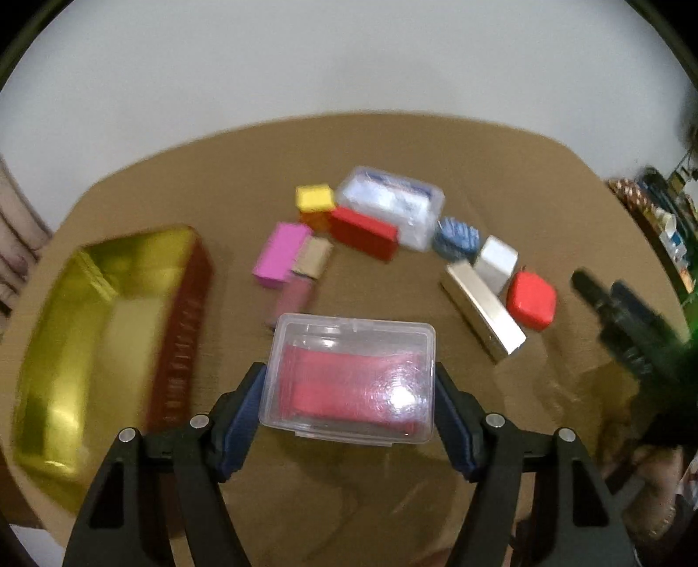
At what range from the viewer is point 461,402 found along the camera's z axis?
0.081 m

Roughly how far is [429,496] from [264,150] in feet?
1.456

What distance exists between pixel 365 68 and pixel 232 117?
0.267m

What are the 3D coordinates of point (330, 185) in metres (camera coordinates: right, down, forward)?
(-0.021, -0.111, 0.294)

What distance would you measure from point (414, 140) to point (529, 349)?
325 millimetres

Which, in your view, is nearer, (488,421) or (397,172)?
(488,421)

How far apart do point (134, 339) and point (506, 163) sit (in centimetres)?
52.2

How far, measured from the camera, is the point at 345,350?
0.105 m

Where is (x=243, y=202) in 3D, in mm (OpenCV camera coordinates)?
(-119, -94, 284)

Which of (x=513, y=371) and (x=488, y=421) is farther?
(x=513, y=371)

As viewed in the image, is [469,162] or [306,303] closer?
[306,303]

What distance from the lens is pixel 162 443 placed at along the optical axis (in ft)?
0.196

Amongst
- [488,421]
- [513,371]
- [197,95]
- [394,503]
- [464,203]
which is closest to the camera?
[488,421]

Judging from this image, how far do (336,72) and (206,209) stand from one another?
0.327 metres

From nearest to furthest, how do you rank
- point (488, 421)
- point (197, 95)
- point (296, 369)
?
point (488, 421), point (296, 369), point (197, 95)

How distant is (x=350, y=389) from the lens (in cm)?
9.7

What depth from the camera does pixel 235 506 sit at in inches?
4.67

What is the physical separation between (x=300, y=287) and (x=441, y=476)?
0.555 feet

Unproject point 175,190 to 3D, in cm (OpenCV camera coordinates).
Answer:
(-24.6, -13.6, 31.4)

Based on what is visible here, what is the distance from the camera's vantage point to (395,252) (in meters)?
0.233

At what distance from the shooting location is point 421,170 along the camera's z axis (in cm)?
31.0

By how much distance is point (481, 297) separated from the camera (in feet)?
0.632

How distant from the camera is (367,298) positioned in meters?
0.209
